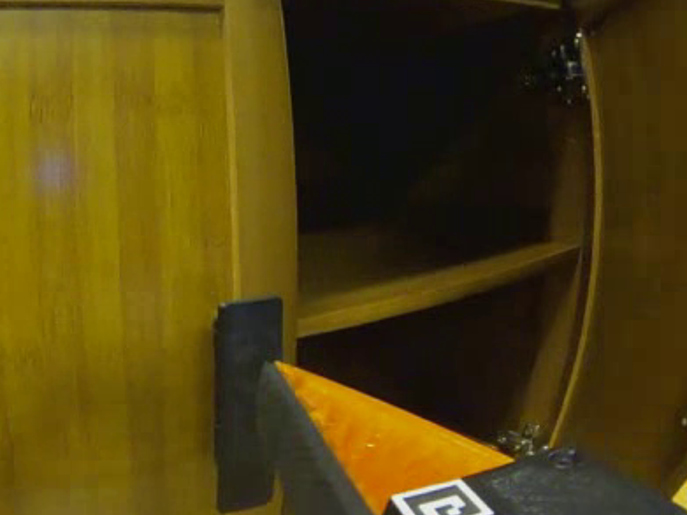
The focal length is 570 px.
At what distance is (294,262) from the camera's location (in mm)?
268

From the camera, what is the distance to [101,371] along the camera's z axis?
0.230m

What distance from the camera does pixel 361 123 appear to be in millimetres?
654

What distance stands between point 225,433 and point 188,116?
0.160m

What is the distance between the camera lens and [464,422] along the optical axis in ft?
1.902

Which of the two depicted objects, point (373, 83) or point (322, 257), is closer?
point (322, 257)

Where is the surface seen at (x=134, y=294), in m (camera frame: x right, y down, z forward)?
(-0.087, 0.020, 0.230)

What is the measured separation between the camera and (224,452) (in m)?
0.241

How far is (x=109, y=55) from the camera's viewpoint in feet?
0.656

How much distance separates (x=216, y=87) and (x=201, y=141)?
29 millimetres

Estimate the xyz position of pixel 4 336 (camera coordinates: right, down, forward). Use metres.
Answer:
(-0.134, 0.045, 0.202)

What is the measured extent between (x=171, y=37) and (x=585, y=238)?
13.85 inches

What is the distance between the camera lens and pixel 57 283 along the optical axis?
8.28 inches

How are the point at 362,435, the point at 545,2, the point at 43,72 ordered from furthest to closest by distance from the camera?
the point at 545,2, the point at 43,72, the point at 362,435

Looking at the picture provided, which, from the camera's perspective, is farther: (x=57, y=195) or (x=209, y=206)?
(x=209, y=206)

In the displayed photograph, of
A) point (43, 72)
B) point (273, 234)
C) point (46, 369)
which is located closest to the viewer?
point (43, 72)

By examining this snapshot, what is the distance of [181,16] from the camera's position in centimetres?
21.4

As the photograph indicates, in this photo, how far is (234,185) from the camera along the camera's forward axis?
9.57 inches

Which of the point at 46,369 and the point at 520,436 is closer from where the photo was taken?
the point at 46,369

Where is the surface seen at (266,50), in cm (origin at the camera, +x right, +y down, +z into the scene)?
(-3.2, -10.7, 23.9)

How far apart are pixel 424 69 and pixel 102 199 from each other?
1.385 ft

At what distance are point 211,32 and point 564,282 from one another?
1.182ft

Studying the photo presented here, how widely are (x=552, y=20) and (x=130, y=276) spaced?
14.63 inches
